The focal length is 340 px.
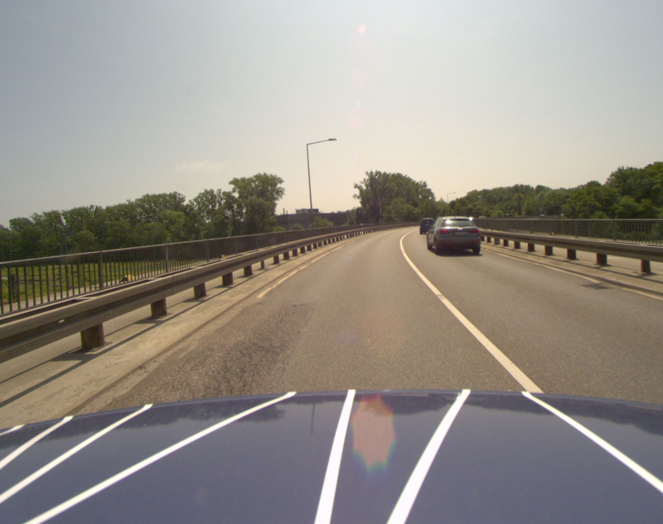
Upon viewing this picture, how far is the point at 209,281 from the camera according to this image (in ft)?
22.4

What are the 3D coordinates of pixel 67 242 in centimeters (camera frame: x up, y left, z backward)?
(315, 3856, -5239)

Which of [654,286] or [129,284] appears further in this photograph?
[129,284]

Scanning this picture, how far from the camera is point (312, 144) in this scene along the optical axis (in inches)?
1130

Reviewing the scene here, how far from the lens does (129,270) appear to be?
358 inches

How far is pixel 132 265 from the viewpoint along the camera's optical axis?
361 inches

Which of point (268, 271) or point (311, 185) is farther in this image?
point (311, 185)

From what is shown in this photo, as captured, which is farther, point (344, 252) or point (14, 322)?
point (344, 252)

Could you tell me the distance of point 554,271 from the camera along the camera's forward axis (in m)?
9.36

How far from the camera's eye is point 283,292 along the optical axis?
8109 mm

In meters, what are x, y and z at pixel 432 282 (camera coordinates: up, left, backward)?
(-0.53, -2.68, -8.89)

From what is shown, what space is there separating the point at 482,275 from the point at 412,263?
358cm

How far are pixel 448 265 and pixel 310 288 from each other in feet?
18.8

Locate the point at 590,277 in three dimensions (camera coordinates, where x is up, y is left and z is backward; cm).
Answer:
(-39, -650, -818)

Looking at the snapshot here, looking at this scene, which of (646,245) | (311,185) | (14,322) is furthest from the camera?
(311,185)

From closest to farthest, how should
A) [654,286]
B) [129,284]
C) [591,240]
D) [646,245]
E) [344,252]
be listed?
[654,286] < [129,284] < [646,245] < [591,240] < [344,252]

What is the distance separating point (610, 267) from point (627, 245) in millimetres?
2964

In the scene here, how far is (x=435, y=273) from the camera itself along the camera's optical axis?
34.3 ft

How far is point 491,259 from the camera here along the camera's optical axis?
13096mm

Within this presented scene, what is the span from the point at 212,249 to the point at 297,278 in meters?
4.92

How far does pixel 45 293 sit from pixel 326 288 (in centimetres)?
551

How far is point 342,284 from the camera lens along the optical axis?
29.1 feet

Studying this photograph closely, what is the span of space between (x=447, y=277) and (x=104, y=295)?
8659 mm
